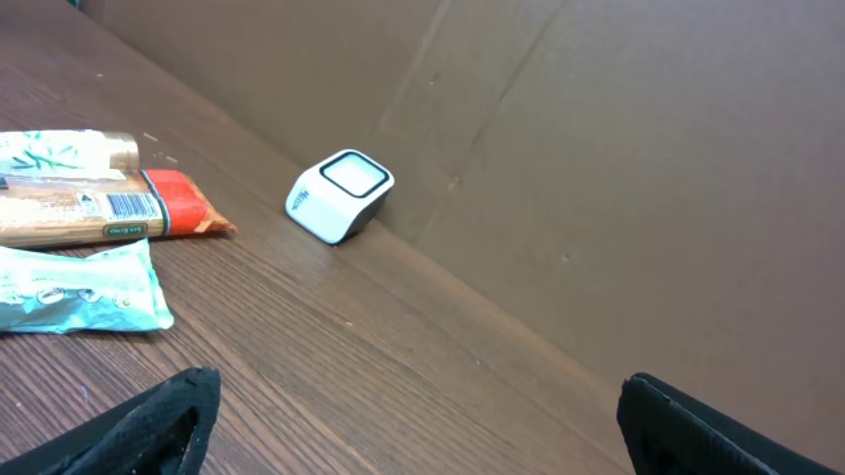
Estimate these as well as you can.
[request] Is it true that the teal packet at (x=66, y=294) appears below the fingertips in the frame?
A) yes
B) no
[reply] B
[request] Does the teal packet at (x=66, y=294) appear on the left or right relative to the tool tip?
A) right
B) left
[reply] B
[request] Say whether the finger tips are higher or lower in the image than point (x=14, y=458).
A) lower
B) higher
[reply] B
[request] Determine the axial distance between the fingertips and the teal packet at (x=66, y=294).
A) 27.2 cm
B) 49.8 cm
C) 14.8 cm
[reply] C
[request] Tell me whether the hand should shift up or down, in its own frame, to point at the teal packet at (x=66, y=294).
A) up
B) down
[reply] B
